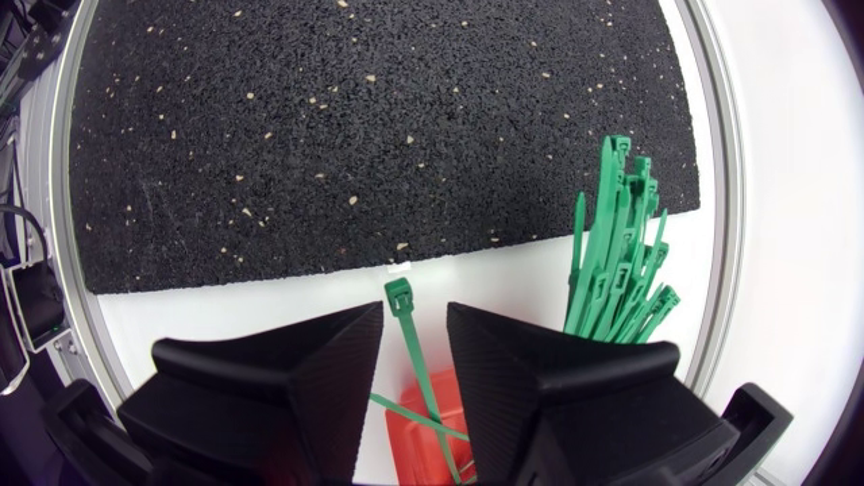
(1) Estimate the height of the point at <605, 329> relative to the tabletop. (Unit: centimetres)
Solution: 8.6 centimetres.
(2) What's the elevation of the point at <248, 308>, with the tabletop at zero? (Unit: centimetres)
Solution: 0.0 centimetres.
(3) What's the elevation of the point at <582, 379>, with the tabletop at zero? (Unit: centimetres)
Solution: 15.1 centimetres.
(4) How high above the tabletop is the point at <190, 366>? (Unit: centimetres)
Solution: 14.2 centimetres.
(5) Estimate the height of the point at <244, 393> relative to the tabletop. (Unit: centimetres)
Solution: 14.3 centimetres.
